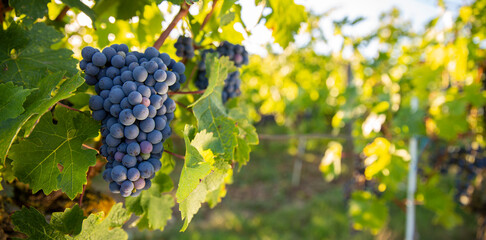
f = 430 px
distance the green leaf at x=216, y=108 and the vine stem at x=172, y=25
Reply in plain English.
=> ~12.1 centimetres
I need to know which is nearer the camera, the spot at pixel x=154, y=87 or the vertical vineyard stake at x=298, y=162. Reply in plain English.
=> The spot at pixel x=154, y=87, by the look of it.
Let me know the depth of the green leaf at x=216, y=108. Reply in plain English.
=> Roughly 55.3 centimetres.
